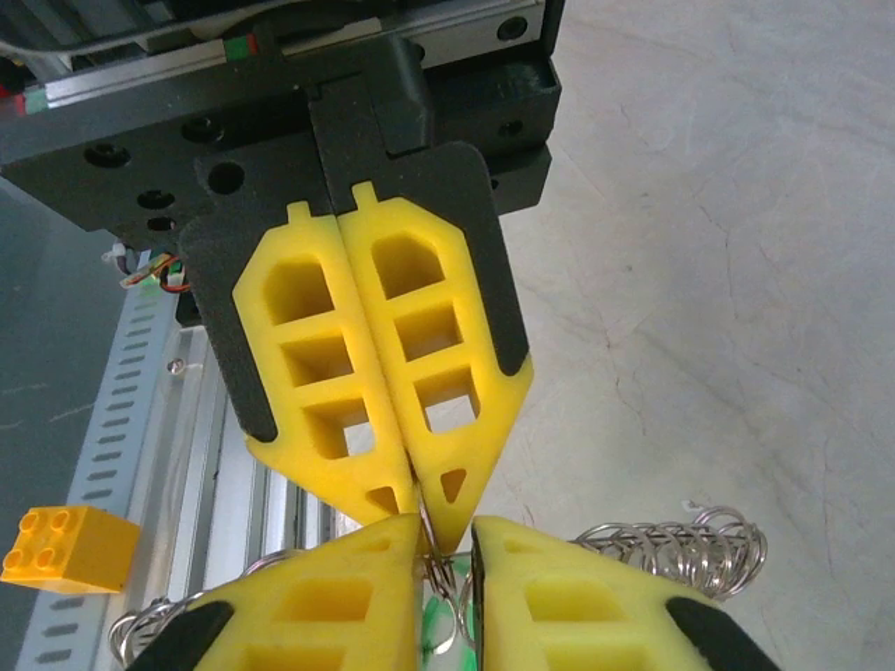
Getting the fingertips onto the yellow brick at pixel (73, 548) requires moving 16.3 cm to the left, 11.6 cm down and 10.4 cm forward.
